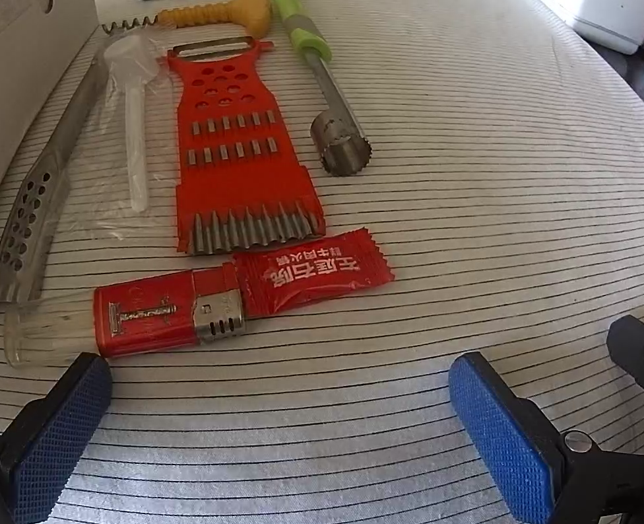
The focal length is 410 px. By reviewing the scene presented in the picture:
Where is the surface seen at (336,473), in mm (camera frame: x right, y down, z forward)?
(5, 58, 101)

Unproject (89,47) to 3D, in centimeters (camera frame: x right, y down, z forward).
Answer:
(-15.6, -14.5, 21.4)

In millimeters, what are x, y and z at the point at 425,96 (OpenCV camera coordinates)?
(57, -87, 200)

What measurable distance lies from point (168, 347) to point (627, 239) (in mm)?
204

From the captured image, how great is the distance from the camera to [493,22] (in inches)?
11.05

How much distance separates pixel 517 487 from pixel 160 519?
8.9cm

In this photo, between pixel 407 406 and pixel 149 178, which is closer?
pixel 407 406

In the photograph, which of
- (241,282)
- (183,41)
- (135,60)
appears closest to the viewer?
(241,282)

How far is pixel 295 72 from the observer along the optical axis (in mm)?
199

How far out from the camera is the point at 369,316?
0.421 feet

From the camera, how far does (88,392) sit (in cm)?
9.0

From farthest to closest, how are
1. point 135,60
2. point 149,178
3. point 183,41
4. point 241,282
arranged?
point 183,41 > point 135,60 > point 149,178 > point 241,282

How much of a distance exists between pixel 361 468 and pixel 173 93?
0.179 m

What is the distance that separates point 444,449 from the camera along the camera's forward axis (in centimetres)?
10.6

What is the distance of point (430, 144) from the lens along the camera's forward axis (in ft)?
0.582

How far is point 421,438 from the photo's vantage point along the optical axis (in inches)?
4.25

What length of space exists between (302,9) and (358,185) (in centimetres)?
14.2

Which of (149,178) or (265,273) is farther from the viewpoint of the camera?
(149,178)

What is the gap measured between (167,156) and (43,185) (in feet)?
0.179

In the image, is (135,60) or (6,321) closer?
(6,321)

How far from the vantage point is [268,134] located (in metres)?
0.158

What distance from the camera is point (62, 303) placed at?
0.119 m

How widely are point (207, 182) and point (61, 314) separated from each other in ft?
0.234
